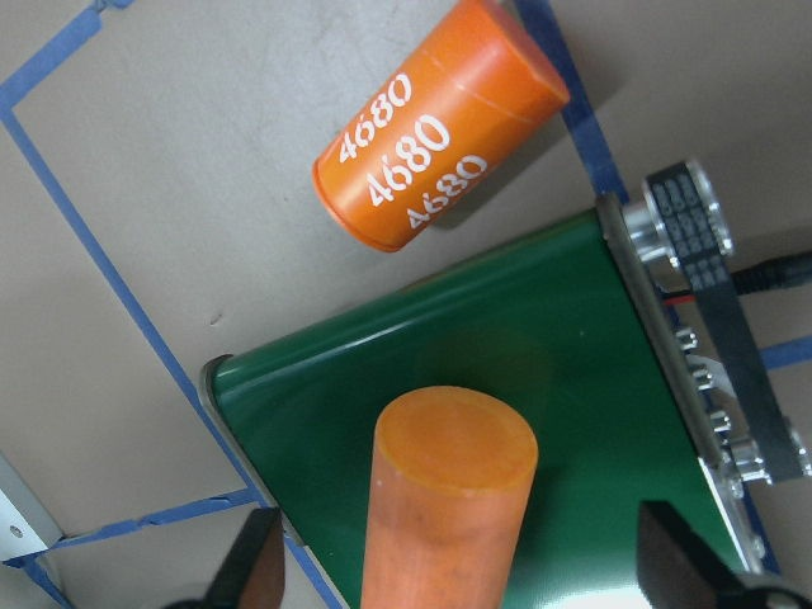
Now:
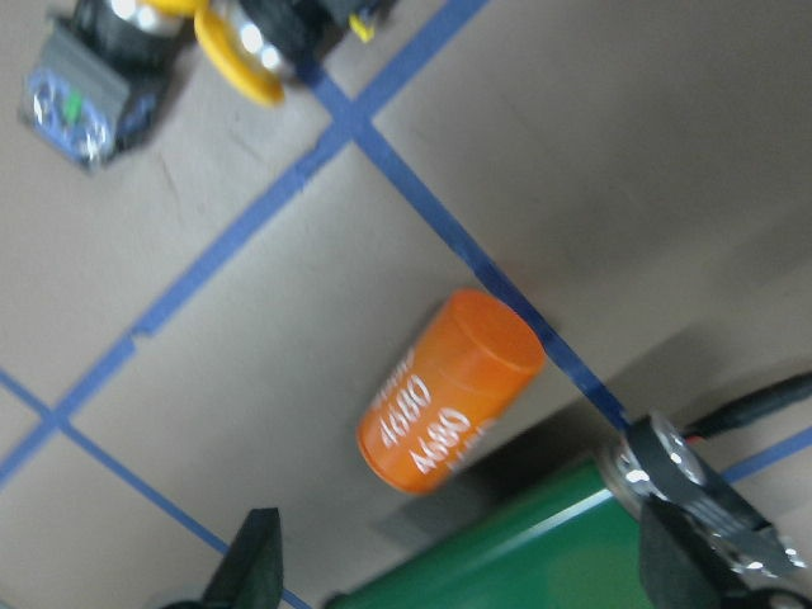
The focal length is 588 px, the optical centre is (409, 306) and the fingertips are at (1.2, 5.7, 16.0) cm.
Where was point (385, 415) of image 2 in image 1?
[351, 128]
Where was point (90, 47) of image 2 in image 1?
out of view
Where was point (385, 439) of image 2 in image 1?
[342, 156]
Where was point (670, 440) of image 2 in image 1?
[710, 191]
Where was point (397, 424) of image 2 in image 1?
[362, 134]
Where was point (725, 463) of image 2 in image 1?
[760, 337]
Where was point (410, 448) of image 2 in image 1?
[369, 168]
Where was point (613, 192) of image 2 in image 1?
out of view
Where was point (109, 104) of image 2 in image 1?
out of view
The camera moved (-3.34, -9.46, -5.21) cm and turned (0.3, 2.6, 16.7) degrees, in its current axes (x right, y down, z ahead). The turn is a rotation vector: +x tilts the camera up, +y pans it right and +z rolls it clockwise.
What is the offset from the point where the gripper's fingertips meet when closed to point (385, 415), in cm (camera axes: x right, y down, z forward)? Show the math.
In image 1: (351, 128)
Lens distortion: small
With the camera's turn undone = (351, 128) rotated by (-0.3, -2.6, -16.7) degrees = (276, 158)
Parallax in y = 158 - 415 = -257 px
Pixels from centre = 158 - 306 = -148 px
Depth = (focal length * move down - pixels from centre * move ahead) / parallax = (588 * (-9.46) - (-148) * (-5.21)) / (-257) = (-5562.48 - 771.08) / (-257) = -6333.56 / (-257) = 24.6 cm
Right of the camera = (x - centre x) * depth / focal length = (385 - 409) * 24.6 / 588 = -1.0 cm
Down from the camera = (y - centre y) * depth / focal length = (415 - 306) * 24.6 / 588 = 4.6 cm
Offset = (right, down, depth) - fingertips = (-1.0, 4.6, 24.6) - (1.2, 5.7, 16.0) = (-2.2, -1.1, 8.6) cm
Would closing now pinch that exact spot? no
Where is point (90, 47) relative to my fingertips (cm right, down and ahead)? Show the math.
In image 1: out of view, so can't triangulate
Depth: about 20.7 cm
Right of the camera = (x - centre x) * depth / focal length = (90 - 409) * 20.7 / 588 = -11.2 cm
Down from the camera = (y - centre y) * depth / focal length = (47 - 306) * 20.7 / 588 = -9.1 cm
Offset = (right, down, depth) - fingertips = (-11.2, -9.1, 20.7) - (1.2, 5.7, 16.0) = (-12.4, -14.8, 4.7) cm
Would closing now pinch that exact spot? no
